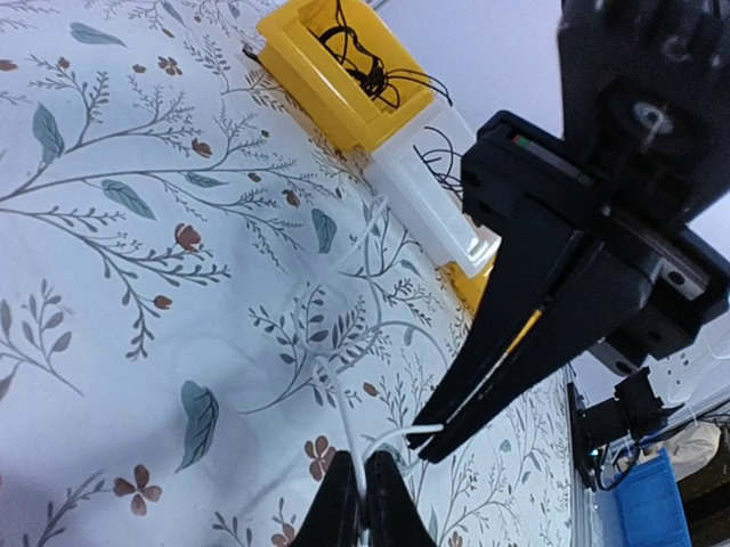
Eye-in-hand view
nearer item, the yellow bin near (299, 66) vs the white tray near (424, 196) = the yellow bin
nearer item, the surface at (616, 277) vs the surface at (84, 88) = the surface at (616, 277)
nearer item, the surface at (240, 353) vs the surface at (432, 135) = the surface at (240, 353)
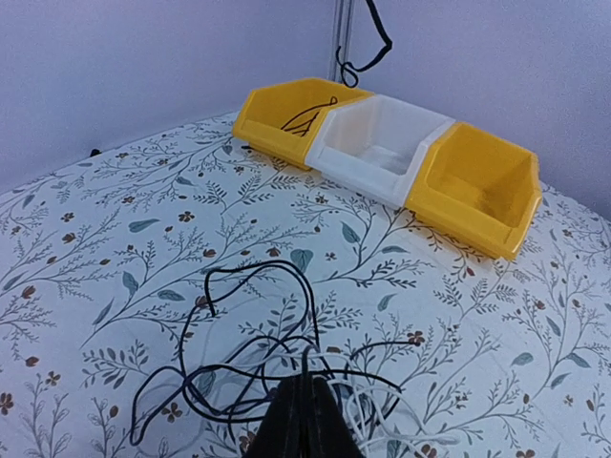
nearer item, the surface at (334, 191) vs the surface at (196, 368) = the surface at (196, 368)
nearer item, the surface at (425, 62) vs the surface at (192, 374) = the surface at (192, 374)
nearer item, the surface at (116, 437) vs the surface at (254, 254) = the surface at (116, 437)
